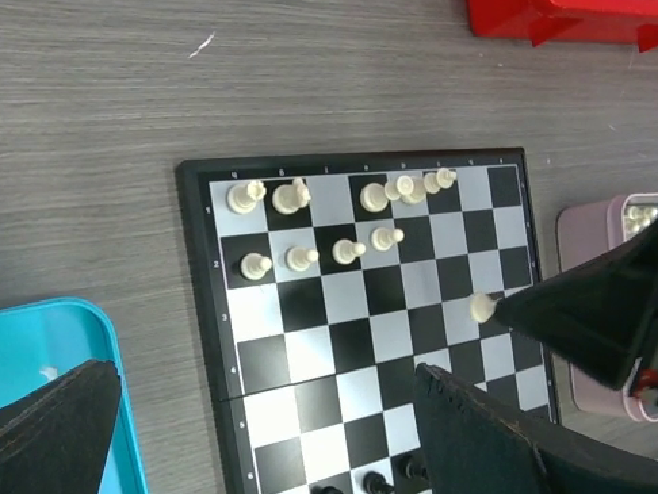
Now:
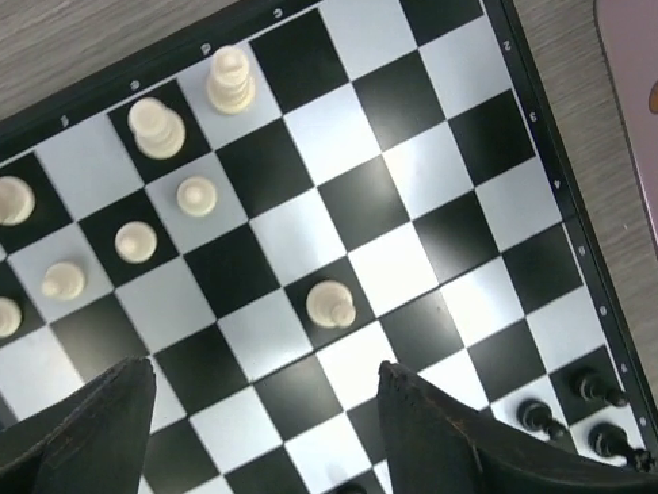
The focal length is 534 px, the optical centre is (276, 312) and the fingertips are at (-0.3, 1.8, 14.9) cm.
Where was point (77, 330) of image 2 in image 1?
[291, 293]
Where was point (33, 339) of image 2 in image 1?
[264, 288]
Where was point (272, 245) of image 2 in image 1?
[408, 283]
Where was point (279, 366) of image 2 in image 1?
[393, 358]
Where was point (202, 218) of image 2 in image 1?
[380, 252]
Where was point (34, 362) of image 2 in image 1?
[259, 304]
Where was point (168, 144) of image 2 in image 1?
[378, 205]
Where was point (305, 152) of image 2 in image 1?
[434, 238]
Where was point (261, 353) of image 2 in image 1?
[386, 346]
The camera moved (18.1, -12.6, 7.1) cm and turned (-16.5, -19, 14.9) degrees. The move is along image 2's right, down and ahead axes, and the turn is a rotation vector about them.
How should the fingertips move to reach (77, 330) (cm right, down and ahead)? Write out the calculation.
Match in image 1: (291, 293)
Lens distortion: small
Without the rotation = (291, 293) rotated by (16.5, 19, -14.9) degrees = (454, 97)
Disparity in x = 454 − 77 = 377 px
Pixels from centre = 454 − 276 = 178 px
Depth = (focal length × move right − pixels from centre × move ahead) ÷ disparity = (534 × 18.1 − 178 × 7.1) ÷ 377 = (9665.4 − 1263.8) ÷ 377 = 8401.6 ÷ 377 = 22.3 cm
Right of the camera = (x − centre x) × depth ÷ focal length = (77 − 276) × 22.3 ÷ 534 = -8.3 cm
Down from the camera = (y − centre y) × depth ÷ focal length = (330 − 312) × 22.3 ÷ 534 = 0.8 cm
From the fingertips = (right, down, depth) − fingertips = (-8.3, 0.8, 22.3) − (-0.3, 1.8, 14.9) = (-8.0, -1.0, 7.4) cm
Is that point where the fingertips would close? no
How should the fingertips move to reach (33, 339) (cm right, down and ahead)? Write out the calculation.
Match in image 1: (264, 288)
Lens distortion: small
Without the rotation = (264, 288) rotated by (16.5, 19, -14.9) degrees = (422, 102)
Disparity in x = 422 − 33 = 389 px
Pixels from centre = 422 − 276 = 146 px
Depth = (focal length × move right − pixels from centre × move ahead) ÷ disparity = (534 × 18.1 − 146 × 7.1) ÷ 389 = (9665.4 − 1036.6) ÷ 389 = 8628.8 ÷ 389 = 22.2 cm
Right of the camera = (x − centre x) × depth ÷ focal length = (33 − 276) × 22.2 ÷ 534 = -10.1 cm
Down from the camera = (y − centre y) × depth ÷ focal length = (339 − 312) × 22.2 ÷ 534 = 1.1 cm
From the fingertips = (right, down, depth) − fingertips = (-10.1, 1.1, 22.2) − (-0.3, 1.8, 14.9) = (-9.8, -0.7, 7.3) cm
Is that point where the fingertips would close? no
